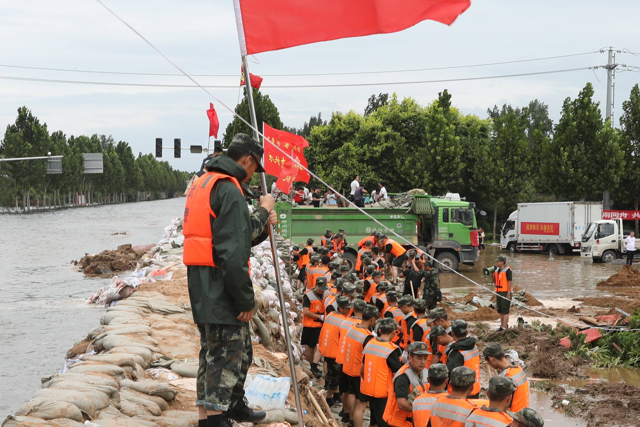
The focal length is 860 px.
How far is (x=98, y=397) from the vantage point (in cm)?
612

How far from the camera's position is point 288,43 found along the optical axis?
207 inches

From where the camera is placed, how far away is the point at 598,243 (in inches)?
1311

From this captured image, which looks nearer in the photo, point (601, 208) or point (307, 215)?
point (307, 215)

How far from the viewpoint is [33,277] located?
3093cm

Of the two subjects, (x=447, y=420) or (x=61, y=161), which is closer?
(x=447, y=420)

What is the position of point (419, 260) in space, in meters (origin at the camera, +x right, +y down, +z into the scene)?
(2.35, 1.13, 20.27)

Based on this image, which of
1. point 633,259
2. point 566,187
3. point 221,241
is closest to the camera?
point 221,241

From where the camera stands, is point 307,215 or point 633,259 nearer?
point 307,215

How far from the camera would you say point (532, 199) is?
4397 centimetres

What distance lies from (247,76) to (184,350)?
16.7 feet

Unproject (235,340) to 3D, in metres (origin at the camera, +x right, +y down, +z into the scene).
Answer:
(-0.49, 0.74, 5.00)

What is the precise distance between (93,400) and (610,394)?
26.8ft

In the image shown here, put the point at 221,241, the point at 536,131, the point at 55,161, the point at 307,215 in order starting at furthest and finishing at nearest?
the point at 55,161, the point at 536,131, the point at 307,215, the point at 221,241

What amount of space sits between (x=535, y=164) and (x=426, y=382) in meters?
40.5

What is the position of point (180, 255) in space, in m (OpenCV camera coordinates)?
(-3.73, 1.16, 23.32)

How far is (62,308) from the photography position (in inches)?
870

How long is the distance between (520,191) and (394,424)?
130 ft

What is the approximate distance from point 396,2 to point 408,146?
43.8 m

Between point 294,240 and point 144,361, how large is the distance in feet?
55.0

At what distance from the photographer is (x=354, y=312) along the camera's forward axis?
9.07 metres

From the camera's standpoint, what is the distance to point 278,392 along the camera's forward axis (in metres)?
6.59

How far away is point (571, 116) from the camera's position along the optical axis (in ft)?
134
